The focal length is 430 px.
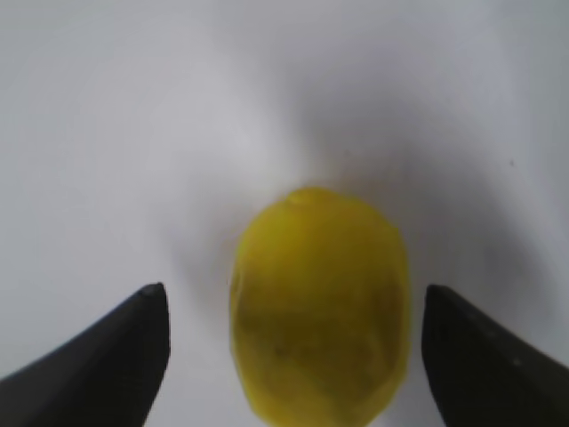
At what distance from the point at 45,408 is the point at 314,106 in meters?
0.116

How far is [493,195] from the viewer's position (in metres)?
0.144

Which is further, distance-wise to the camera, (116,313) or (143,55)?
(143,55)

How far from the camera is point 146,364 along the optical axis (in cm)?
10.5

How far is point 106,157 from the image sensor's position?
0.551 ft

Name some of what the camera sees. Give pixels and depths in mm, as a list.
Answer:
- lemon [318,307]: 107 mm

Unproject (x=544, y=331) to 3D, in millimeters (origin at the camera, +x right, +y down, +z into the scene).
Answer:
(86, 44, 148)

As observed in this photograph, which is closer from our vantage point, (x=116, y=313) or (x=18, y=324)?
(x=116, y=313)

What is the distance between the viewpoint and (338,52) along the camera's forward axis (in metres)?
0.146

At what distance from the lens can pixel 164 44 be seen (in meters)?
0.161

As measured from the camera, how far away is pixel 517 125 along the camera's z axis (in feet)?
0.458

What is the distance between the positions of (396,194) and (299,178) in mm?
34

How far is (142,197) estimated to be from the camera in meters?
0.168

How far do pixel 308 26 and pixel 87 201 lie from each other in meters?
0.106

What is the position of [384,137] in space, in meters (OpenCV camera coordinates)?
(0.032, -0.021, 0.145)

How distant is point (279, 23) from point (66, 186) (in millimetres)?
102

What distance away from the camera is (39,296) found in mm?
176
